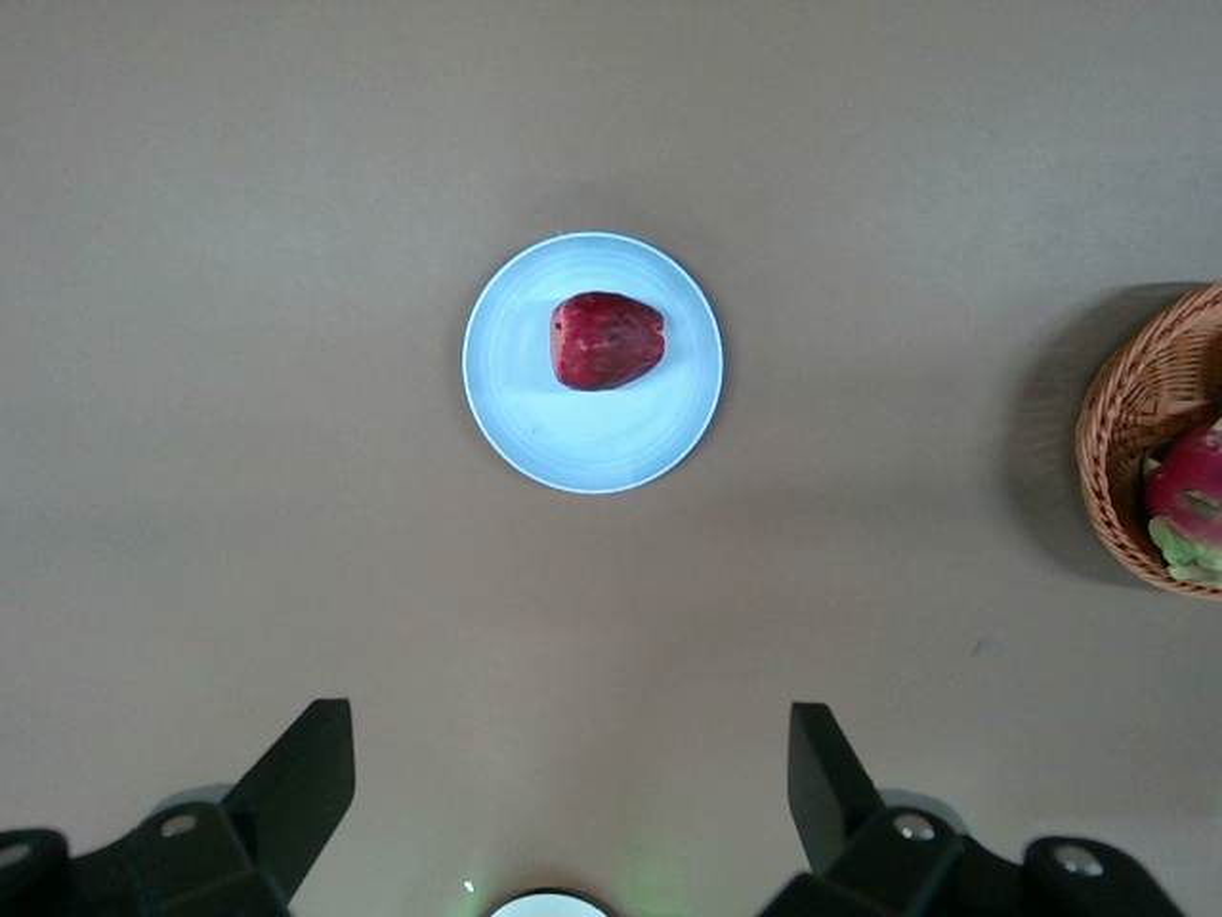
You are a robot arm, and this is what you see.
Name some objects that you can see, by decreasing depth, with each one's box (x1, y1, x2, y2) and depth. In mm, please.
- light blue plate: [462, 233, 724, 495]; 593 mm
- brown wicker basket: [1077, 283, 1222, 600]; 558 mm
- red apple: [550, 292, 664, 392]; 508 mm

